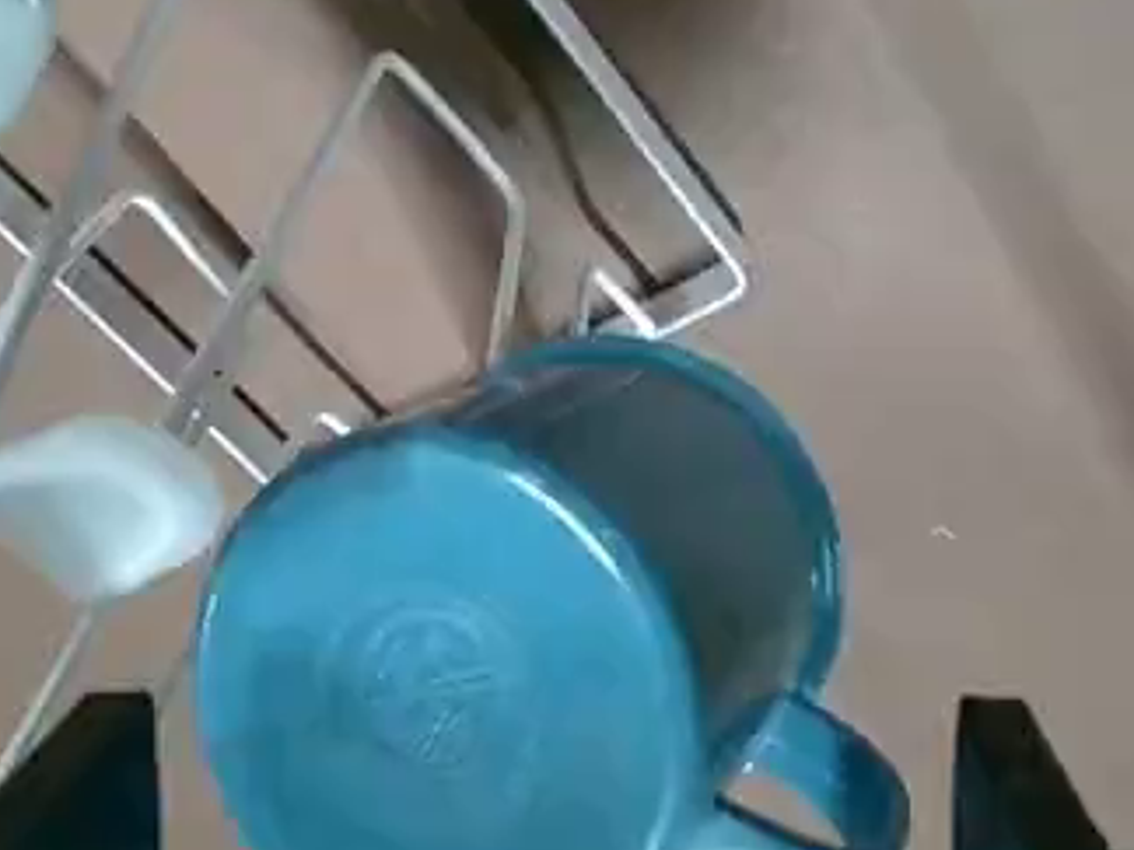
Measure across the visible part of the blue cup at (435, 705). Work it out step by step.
Physical size ≈ 8.7 cm
Endpoints: (211, 763), (839, 603)
Size in the image = sqrt((839 - 211)^2 + (763 - 603)^2) = 648 px
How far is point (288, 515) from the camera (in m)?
0.155
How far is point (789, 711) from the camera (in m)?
0.177
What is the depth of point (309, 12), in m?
0.267
